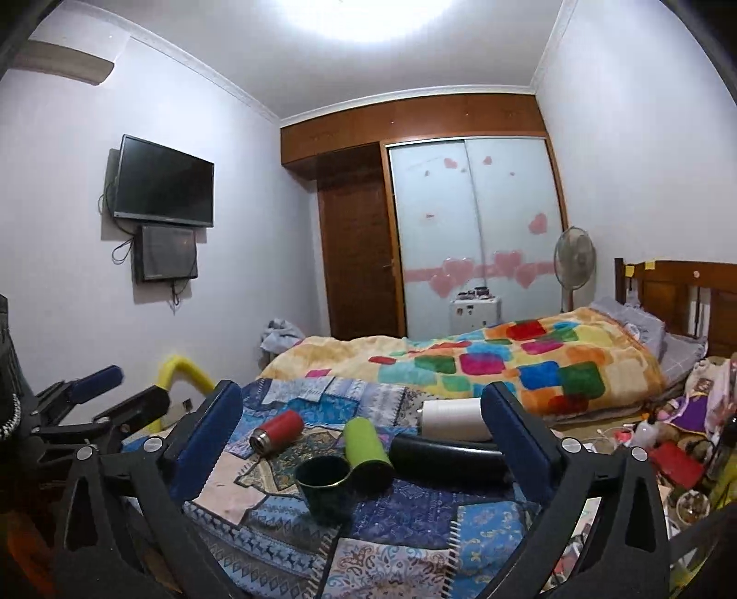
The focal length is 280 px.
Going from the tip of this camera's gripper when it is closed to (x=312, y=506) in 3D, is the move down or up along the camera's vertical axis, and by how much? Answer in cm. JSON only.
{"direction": "down", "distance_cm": 21.3}

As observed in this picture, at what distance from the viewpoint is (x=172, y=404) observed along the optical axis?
122.6cm

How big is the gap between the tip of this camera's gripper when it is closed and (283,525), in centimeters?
31.9

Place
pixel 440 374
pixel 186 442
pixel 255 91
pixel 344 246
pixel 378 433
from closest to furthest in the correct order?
pixel 186 442 → pixel 378 433 → pixel 440 374 → pixel 255 91 → pixel 344 246

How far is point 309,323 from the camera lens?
2956mm

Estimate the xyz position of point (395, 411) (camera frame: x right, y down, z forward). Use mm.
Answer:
(97, 293, 749)

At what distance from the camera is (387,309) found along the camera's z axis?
303.3cm

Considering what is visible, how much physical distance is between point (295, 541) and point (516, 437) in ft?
1.12

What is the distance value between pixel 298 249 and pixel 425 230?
1.30m

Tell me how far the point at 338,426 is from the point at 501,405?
561mm

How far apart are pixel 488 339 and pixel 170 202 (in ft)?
5.67

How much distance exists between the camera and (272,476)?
407 millimetres

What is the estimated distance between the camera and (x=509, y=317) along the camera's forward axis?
84.29 inches

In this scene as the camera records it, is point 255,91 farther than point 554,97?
Yes

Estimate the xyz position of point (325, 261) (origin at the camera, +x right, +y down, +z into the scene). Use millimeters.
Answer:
(-394, -500, 3184)

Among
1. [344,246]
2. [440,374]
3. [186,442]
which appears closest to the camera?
[186,442]

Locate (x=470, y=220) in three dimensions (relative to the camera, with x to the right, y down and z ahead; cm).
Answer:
(90.4, -70.7, 215.6)

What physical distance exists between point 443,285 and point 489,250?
49.4 cm

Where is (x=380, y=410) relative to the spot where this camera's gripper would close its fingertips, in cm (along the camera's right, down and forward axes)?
(5.4, 25.4, 62.3)

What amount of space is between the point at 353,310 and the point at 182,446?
3087 mm

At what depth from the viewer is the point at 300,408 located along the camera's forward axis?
799 mm

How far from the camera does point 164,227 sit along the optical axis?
1184mm

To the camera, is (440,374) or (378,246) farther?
(378,246)

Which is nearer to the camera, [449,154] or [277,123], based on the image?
[449,154]

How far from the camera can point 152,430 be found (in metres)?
1.02

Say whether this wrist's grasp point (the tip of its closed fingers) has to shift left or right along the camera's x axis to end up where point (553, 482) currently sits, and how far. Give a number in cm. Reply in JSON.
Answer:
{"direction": "right", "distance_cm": 5.9}

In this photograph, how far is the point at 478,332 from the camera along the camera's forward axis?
1.28 metres
